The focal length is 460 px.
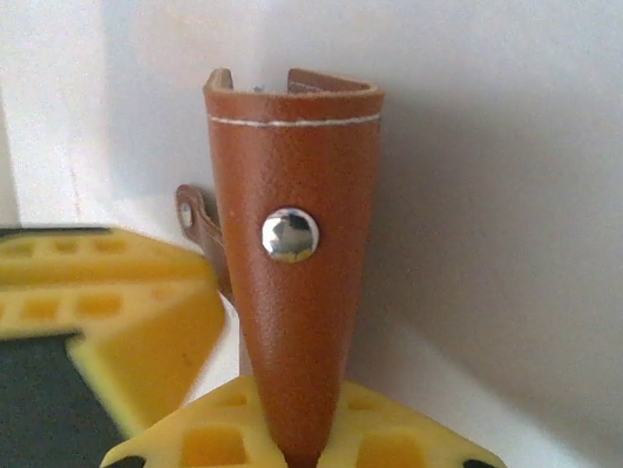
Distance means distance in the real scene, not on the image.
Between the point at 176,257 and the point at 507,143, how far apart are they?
0.090 m

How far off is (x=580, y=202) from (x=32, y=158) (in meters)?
0.412

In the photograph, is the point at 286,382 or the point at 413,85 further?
the point at 413,85

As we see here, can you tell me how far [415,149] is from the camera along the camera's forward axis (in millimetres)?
100

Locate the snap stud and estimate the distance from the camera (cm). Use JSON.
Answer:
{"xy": [290, 235], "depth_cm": 5.6}

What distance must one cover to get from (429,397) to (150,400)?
0.065m

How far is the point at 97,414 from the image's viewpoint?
9.6cm

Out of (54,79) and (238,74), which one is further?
(54,79)

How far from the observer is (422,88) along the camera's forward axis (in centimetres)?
9.6

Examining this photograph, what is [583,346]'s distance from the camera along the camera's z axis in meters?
0.082

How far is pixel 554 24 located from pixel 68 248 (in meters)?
0.127

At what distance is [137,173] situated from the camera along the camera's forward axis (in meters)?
0.214

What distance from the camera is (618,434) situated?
3.16 inches

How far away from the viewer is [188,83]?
0.540 feet

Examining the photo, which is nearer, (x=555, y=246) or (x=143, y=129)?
(x=555, y=246)

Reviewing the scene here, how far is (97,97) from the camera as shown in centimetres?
23.4

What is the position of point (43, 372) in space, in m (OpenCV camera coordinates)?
(-0.053, 0.027, 0.089)

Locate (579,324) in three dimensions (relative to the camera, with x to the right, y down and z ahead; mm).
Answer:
(47, 16, 82)
